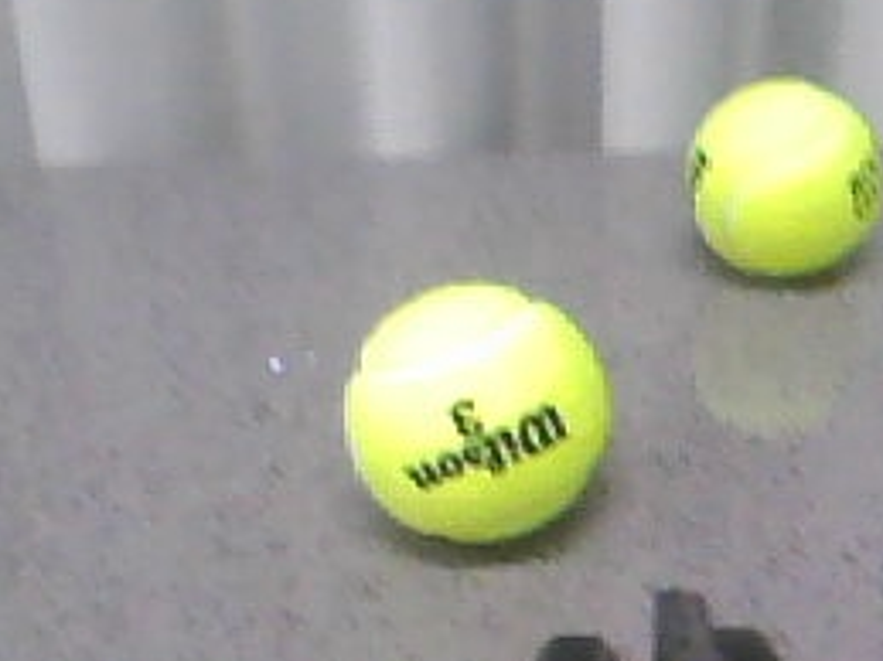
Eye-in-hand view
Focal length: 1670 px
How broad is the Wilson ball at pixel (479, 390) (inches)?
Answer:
2.6 in
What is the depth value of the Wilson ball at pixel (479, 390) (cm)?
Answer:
40.8 cm
